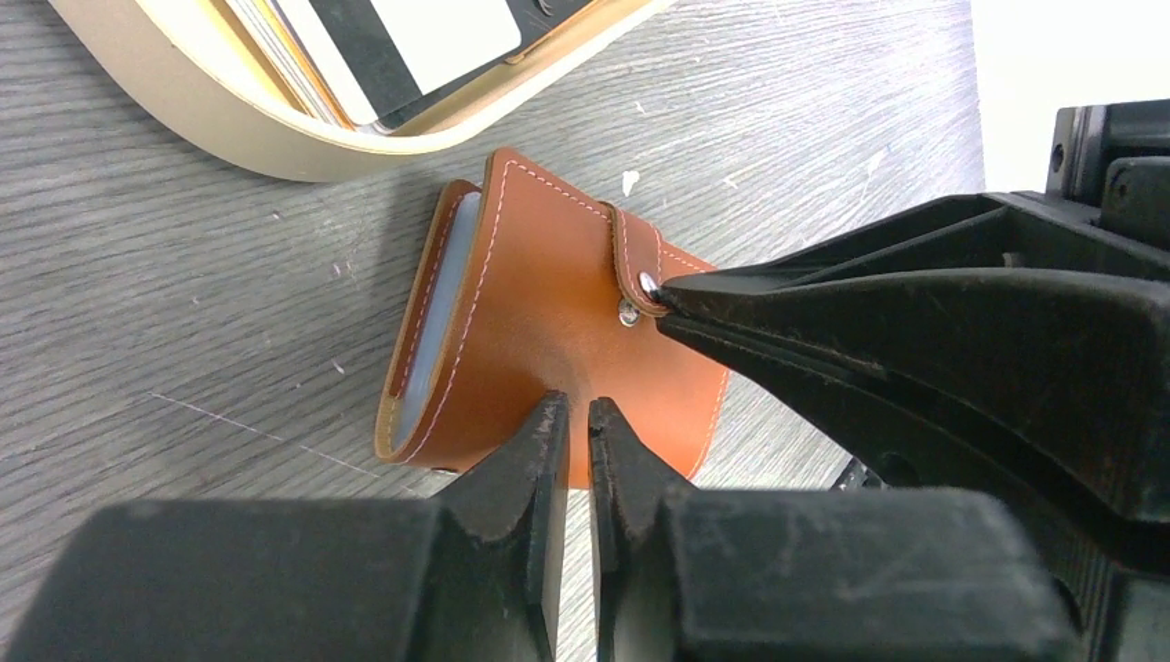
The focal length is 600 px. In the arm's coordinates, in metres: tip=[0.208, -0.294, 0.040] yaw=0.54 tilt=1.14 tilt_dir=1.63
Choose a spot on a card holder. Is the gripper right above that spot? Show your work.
Card holder: pixel (518, 334)
Where the gripper would land: (574, 405)
Gap right in the image ≈ -0.018 m
Gap up in the image ≈ 0.017 m
Image right, in the arm's axes = (cos(yaw), sin(yaw)) = (cos(0.54), sin(0.54)) = (0.858, 0.514)
Image up, in the arm's axes = (-sin(yaw), cos(yaw)) = (-0.514, 0.858)
Move = gap right × image right + gap up × image up = -0.018 × (0.858, 0.514) + 0.017 × (-0.514, 0.858) = (-0.024, 0.005) m
Goal = tip + move = (0.208, -0.294) + (-0.024, 0.005) = (0.184, -0.289) m
Length of the move = √((-0.024)² + 0.005²) = 0.025 m
Lined up (within 0.02 m)? 0.025 ≥ 0.02, so no
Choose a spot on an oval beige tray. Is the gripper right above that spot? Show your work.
Oval beige tray: pixel (173, 48)
Where the gripper would land: (574, 405)
Gap right in the image ≈ -0.089 m
Gap up in the image ≈ 0.051 m
Image right, in the arm's axes = (cos(yaw), sin(yaw)) = (cos(0.54), sin(0.54)) = (0.858, 0.514)
Image up, in the arm's axes = (-sin(yaw), cos(yaw)) = (-0.514, 0.858)
Move = gap right × image right + gap up × image up = -0.089 × (0.858, 0.514) + 0.051 × (-0.514, 0.858) = (-0.103, -0.002) m
Goal = tip + move = (0.208, -0.294) + (-0.103, -0.002) = (0.105, -0.296) m
Length of the move = √((-0.103)² + (-0.002)²) = 0.103 m
Lined up (within 0.02 m)? 0.103 ≥ 0.02, so no
